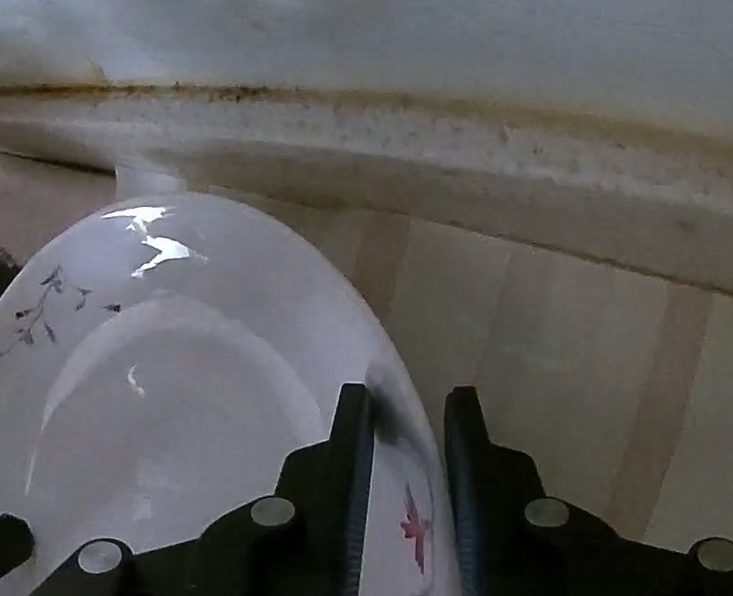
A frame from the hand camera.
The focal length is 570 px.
- depth reading for the spot at (550, 529) (inches): 2.9
- camera range to the spot at (555, 188) (inches): 4.4
- nearest pick (the spot at (557, 305), the spot at (12, 234)): spot at (557, 305)
